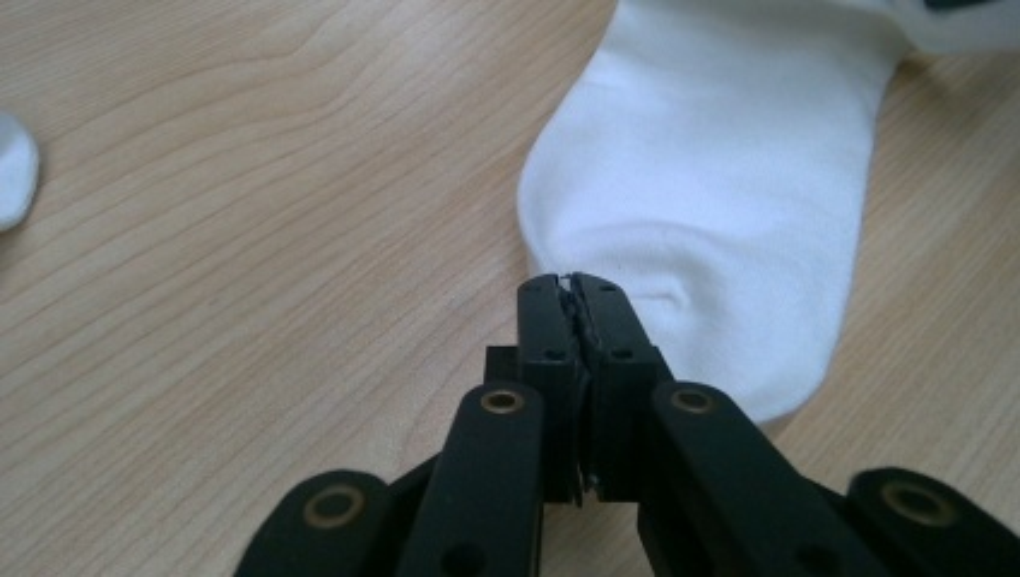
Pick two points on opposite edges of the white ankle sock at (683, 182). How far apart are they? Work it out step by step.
Physical size ~ 8.0 cm
Opposite edges: (534, 147), (857, 225)
Apparent size = sqrt((857 - 534)**2 + (225 - 147)**2) = 332 px
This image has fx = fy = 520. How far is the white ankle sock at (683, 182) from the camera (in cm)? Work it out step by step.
Distance from the camera = focal length * physical size / apparent size = 520 * 8.0 / 332 = 12.5 cm
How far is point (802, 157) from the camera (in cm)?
12.5
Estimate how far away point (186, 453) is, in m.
0.10
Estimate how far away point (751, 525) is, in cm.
4.9
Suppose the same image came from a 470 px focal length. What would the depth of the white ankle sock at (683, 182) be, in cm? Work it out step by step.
Distance from the camera = focal length * physical size / apparent size = 470 * 8.0 / 332 = 11.3 cm
